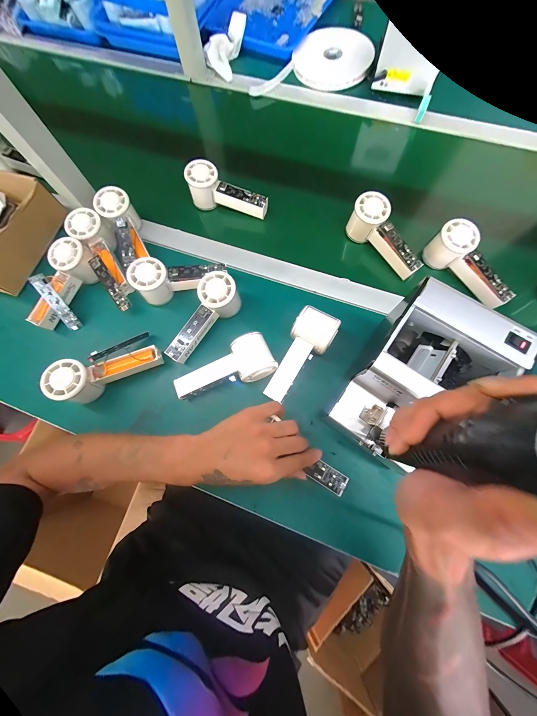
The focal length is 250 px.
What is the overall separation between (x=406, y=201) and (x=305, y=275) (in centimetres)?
63.7

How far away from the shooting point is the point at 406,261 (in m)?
0.403

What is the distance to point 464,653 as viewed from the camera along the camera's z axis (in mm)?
184

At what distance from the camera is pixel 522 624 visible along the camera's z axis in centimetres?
29.5

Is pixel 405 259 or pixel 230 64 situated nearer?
pixel 405 259

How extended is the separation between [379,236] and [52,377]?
53.9 cm

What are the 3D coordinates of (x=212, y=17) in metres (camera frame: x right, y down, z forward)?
(-0.146, -0.888, 0.653)

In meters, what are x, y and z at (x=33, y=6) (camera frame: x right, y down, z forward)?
(-0.622, -0.930, 0.661)

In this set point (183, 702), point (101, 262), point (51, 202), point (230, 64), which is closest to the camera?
point (183, 702)

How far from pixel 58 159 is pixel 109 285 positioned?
54.8 centimetres

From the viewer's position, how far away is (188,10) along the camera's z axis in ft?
1.690

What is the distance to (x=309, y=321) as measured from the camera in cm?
35.9

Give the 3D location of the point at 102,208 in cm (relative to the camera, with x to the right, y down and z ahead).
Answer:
(-28.1, -25.2, 42.3)

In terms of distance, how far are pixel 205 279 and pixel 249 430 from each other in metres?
0.229

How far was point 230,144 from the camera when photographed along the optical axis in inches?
29.47

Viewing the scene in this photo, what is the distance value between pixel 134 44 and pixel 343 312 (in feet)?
3.091

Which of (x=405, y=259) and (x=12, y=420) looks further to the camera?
(x=12, y=420)

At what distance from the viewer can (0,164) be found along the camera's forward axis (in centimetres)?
54.9

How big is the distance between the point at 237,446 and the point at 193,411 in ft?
0.477

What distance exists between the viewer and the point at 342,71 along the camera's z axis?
576mm

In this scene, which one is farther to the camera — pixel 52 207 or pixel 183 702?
pixel 52 207

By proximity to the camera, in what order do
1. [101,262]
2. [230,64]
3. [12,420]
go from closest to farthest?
[101,262]
[230,64]
[12,420]

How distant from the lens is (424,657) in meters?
0.194
